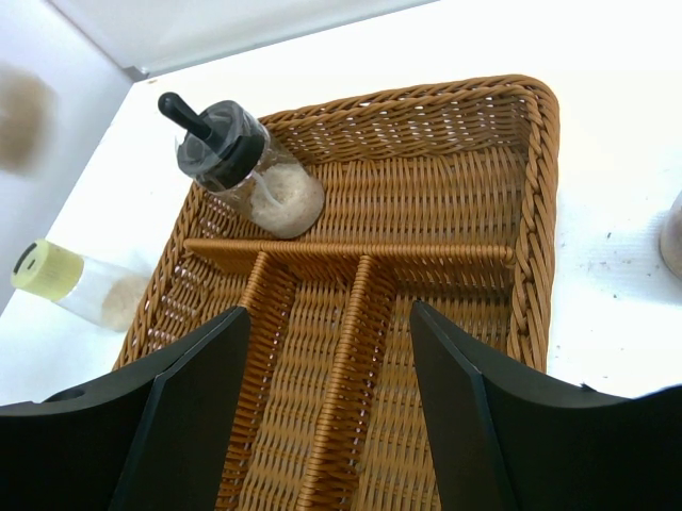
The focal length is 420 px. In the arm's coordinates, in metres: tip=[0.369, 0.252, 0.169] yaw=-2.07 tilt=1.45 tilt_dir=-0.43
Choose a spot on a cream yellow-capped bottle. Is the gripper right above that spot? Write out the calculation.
Cream yellow-capped bottle: at (96, 290)
Spot straight below the gripper: (442, 400)
Gap right in the picture ≈ -0.288 m
Gap up in the picture ≈ 0.117 m
Picture right, in the arm's axes = (cos(yaw), sin(yaw)) = (cos(-2.07), sin(-2.07)) = (-0.479, -0.878)
Picture up, in the arm's axes = (-sin(yaw), cos(yaw)) = (0.878, -0.479)
Move = gap right × picture right + gap up × picture up = -0.288 × (-0.479, -0.878) + 0.117 × (0.878, -0.479) = (0.241, 0.197) m
Target = tip + move = (0.369, 0.252) + (0.241, 0.197) = (0.610, 0.449) m
Length of the move = √(0.241² + 0.197²) = 0.311 m
Lined up (within 0.02 m)? 0.311 ≥ 0.02, so no
